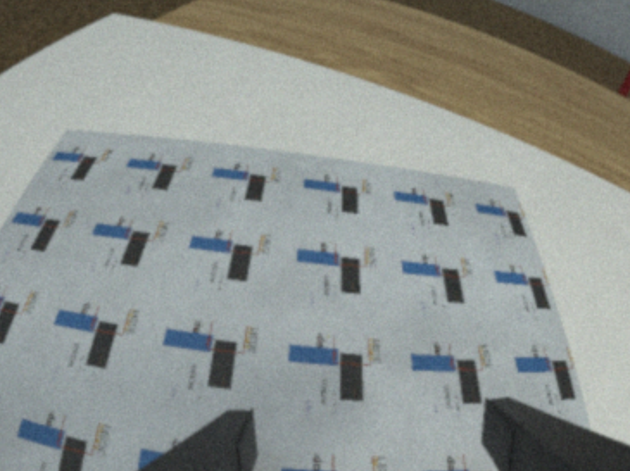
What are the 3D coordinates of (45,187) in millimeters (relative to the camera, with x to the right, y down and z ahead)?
(-152, -27, 215)

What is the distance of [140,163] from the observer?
237mm

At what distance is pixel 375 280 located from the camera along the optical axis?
0.203 m

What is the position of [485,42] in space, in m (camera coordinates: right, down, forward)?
(0.201, -0.233, 0.463)

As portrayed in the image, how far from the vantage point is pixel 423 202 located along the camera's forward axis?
245 mm

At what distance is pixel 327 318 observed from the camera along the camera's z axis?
0.186 meters

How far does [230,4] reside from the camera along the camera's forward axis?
425 millimetres

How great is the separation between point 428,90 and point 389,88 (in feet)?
0.122

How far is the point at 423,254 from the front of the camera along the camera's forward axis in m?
0.218

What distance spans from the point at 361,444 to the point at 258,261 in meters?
0.094

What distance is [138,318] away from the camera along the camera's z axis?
0.568 feet

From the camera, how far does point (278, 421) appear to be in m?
0.153

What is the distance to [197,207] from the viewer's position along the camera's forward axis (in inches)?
8.64

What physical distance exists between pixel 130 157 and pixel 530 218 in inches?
9.65

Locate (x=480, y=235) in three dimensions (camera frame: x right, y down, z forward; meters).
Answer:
(0.093, 0.000, 0.233)
